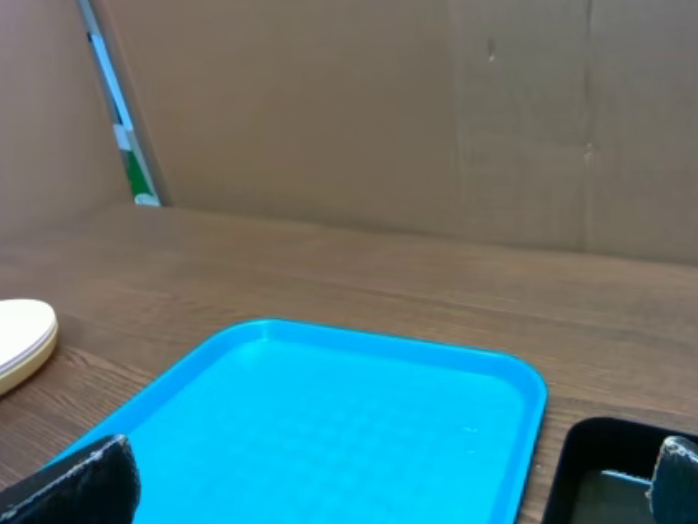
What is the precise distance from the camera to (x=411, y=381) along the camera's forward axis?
0.42 metres

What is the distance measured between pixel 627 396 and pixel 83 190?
1.00 metres

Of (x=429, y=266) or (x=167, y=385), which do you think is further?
(x=429, y=266)

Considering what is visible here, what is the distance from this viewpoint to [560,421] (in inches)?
14.24

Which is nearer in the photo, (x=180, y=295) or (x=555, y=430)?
(x=555, y=430)

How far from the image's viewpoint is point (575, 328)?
0.47 metres

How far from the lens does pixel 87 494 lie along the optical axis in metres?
0.08

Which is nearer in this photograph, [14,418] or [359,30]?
[14,418]

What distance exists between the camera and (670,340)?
16.88 inches

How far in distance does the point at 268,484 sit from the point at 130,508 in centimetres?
26.7

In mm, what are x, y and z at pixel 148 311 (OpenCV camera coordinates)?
(-220, 55, 616)

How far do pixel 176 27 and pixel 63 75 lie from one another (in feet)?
0.97

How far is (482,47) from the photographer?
1.897 feet

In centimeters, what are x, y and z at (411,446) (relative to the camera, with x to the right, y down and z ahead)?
(4.2, 12.3, 35.6)

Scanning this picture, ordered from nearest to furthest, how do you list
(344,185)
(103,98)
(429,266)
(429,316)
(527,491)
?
(527,491)
(429,316)
(429,266)
(344,185)
(103,98)

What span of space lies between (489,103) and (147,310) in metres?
0.45

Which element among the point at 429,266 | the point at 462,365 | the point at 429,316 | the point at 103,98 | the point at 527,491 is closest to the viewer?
the point at 527,491

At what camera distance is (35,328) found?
54.7 centimetres

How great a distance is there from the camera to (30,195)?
0.98 meters

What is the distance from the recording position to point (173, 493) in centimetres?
35.2

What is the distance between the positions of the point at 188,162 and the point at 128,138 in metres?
0.17

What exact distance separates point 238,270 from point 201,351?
21.7cm

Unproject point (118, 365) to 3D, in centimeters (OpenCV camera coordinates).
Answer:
(-21.3, 9.6, 52.0)
